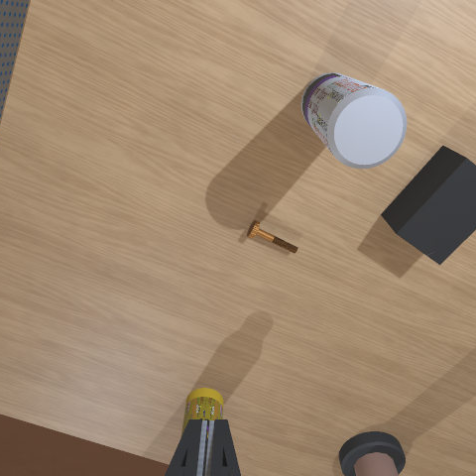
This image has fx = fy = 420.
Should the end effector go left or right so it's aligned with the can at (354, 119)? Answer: Right
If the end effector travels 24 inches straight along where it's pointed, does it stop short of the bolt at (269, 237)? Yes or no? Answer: No
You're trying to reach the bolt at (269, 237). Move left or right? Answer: Right
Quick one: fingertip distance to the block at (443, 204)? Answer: 13.1 inches
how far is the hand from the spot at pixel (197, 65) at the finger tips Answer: 12.9 inches
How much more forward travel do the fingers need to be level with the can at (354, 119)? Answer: 7.1 inches
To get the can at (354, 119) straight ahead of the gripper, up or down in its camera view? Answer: Up
